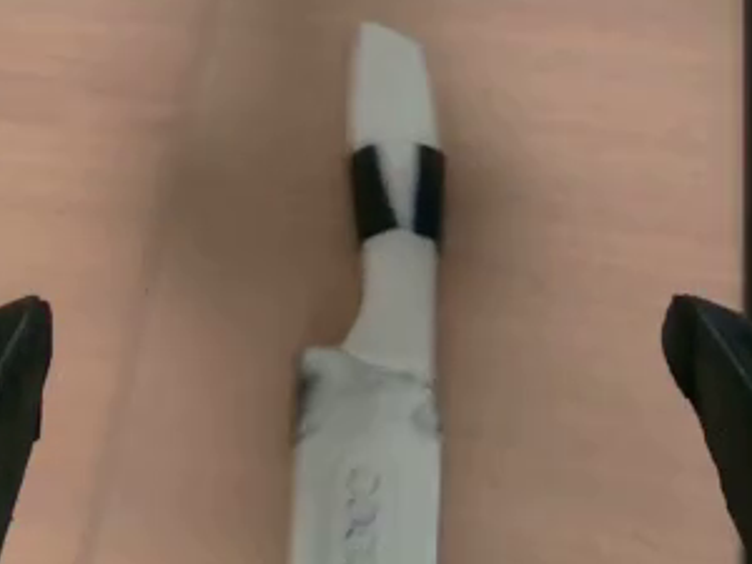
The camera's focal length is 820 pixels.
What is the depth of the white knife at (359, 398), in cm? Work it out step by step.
Real size ≈ 4.0 cm
Endpoints: (301, 396), (433, 401)
Apparent size = √((433 − 301)² + (401 − 396)²) = 132 px
Distance = focal length × real size ÷ apparent size = 820 × 4.0 ÷ 132 = 24.8 cm
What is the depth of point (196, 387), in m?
0.257
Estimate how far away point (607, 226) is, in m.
0.267
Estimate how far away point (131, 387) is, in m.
0.258
